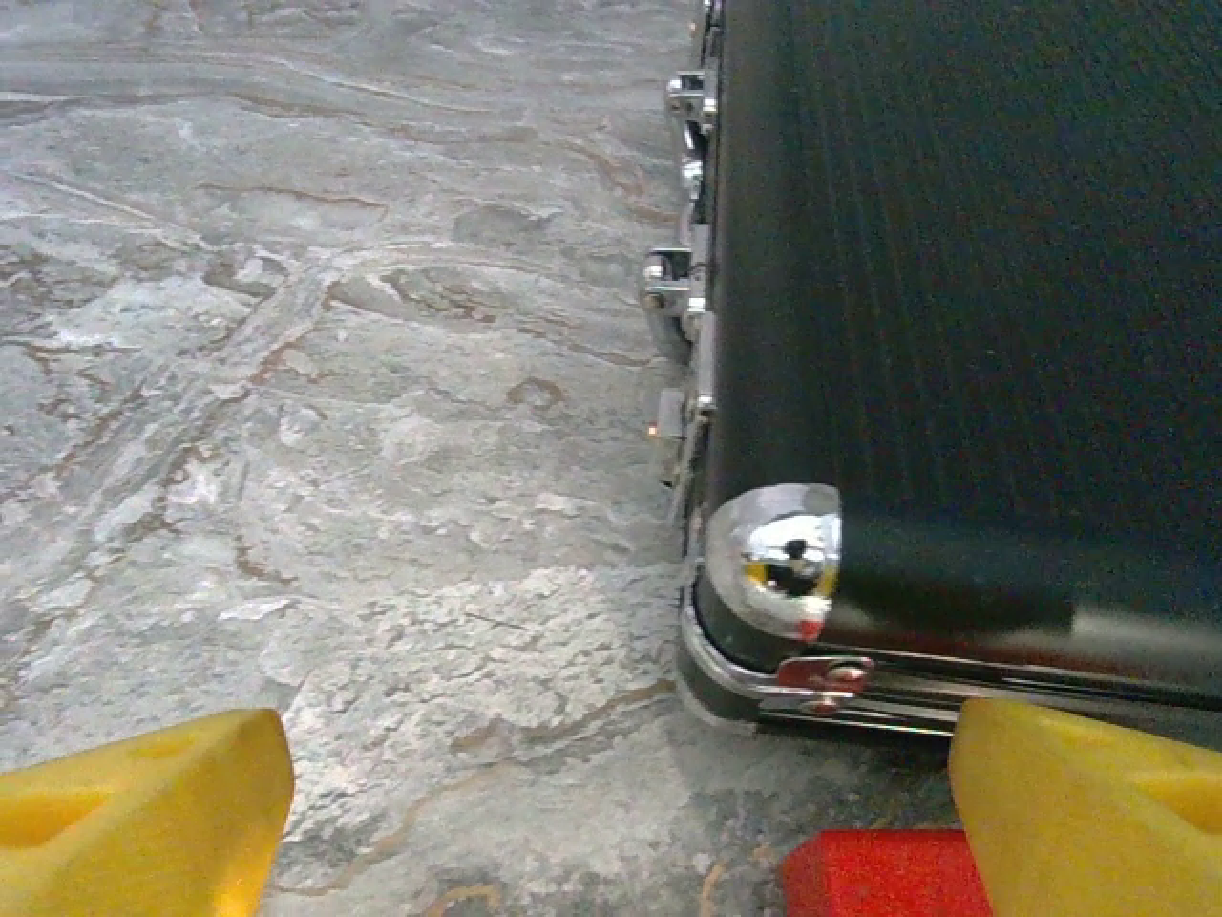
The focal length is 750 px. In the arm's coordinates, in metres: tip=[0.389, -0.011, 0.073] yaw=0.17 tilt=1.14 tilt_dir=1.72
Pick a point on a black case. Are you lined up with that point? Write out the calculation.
Black case: at (953, 287)
Where the gripper would land if lowered vertically: (612, 848)
Gap right in the picture ≈ 0.059 m
Gap up in the picture ≈ 0.073 m
Picture right, in the arm's axes = (cos(yaw), sin(yaw)) = (cos(0.17), sin(0.17)) = (0.986, 0.169)
Picture up, in the arm's axes = (-sin(yaw), cos(yaw)) = (-0.169, 0.986)
Move = gap right × picture right + gap up × picture up = 0.059 × (0.986, 0.169) + 0.073 × (-0.169, 0.986) = (0.046, 0.082) m
Target = tip + move = (0.389, -0.011) + (0.046, 0.082) = (0.435, 0.071) m
Distance to move = √(0.046² + 0.082²) = 0.094 m
Lined up (within 0.02 m)? 0.094 ≥ 0.02, so no
